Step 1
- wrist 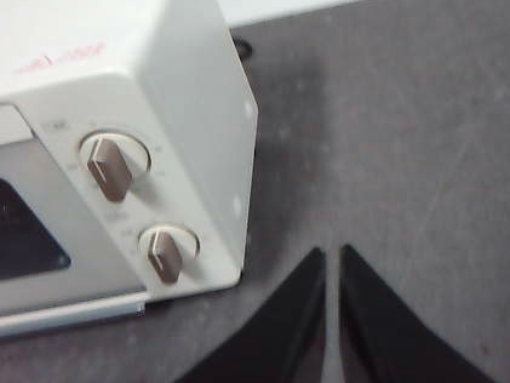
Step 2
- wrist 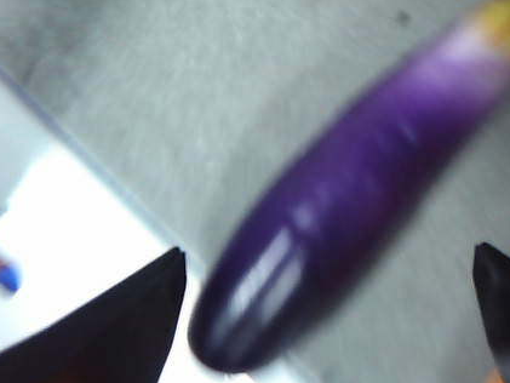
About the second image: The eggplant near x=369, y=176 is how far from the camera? about 203 mm
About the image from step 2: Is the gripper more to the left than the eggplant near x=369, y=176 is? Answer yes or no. yes
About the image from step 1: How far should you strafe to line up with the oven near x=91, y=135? left by 123 mm
